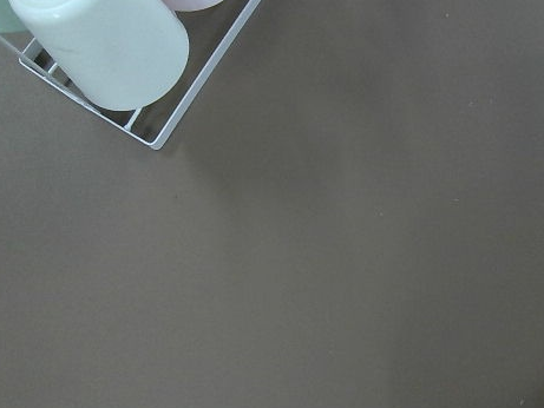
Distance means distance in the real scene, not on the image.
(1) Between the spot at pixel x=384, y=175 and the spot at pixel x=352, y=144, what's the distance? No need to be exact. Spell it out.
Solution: three centimetres
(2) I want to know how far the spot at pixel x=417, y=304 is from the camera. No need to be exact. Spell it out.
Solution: thirty-eight centimetres
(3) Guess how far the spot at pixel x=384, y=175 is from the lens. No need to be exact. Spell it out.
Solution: forty centimetres
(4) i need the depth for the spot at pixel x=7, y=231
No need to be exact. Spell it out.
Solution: forty-three centimetres
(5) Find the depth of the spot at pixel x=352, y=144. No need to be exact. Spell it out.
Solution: forty-one centimetres
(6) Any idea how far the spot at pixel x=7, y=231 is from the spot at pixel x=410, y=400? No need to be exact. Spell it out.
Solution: thirty-two centimetres
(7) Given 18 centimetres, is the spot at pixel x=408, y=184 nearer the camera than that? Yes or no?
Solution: no
